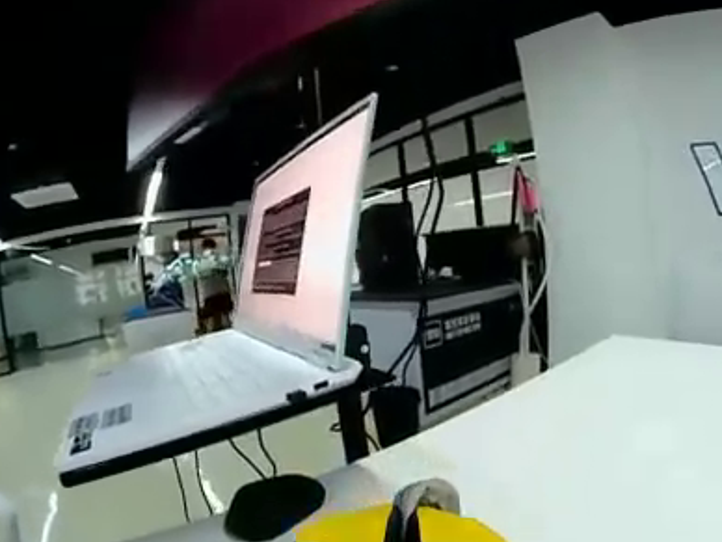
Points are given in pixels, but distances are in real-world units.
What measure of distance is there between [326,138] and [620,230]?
2260mm

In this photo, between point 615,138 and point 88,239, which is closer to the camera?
point 615,138

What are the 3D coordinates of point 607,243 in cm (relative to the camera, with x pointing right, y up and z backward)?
(148.9, 21.9, -206.6)

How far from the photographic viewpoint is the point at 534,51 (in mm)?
2321

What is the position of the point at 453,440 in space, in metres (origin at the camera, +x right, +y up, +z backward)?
(0.108, -0.199, -0.424)

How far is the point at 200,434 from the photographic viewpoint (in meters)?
0.244

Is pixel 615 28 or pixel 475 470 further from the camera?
pixel 615 28

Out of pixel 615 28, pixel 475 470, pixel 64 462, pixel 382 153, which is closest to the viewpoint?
pixel 64 462

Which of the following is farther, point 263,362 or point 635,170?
point 635,170

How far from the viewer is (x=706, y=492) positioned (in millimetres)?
202

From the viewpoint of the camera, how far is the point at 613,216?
2.031 m

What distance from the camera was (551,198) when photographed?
7.694 feet

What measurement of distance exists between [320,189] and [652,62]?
259.8 cm

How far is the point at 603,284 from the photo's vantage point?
2.085 meters

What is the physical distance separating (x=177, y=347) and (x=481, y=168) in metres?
3.522

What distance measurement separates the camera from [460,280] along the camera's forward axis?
265.1 cm

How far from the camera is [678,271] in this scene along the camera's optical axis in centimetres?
174.8

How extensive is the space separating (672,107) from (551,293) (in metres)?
1.516

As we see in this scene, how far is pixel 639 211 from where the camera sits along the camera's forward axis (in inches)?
74.86

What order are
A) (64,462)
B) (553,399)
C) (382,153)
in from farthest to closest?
(382,153) → (553,399) → (64,462)

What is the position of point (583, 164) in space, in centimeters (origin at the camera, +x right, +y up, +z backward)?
(138.0, 72.3, -215.5)

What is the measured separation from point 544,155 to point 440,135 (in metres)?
1.719

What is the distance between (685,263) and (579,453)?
2156 mm
